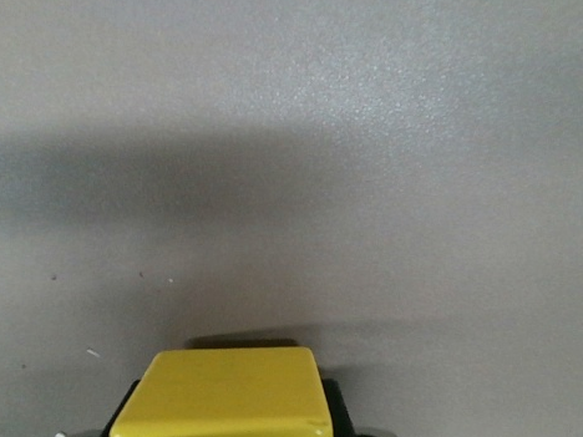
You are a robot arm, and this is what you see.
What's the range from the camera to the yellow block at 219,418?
106 mm.
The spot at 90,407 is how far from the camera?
160 mm.
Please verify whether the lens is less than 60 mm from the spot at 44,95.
No.
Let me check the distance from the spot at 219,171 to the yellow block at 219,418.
74 mm.
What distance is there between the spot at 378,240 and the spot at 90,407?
112 mm.
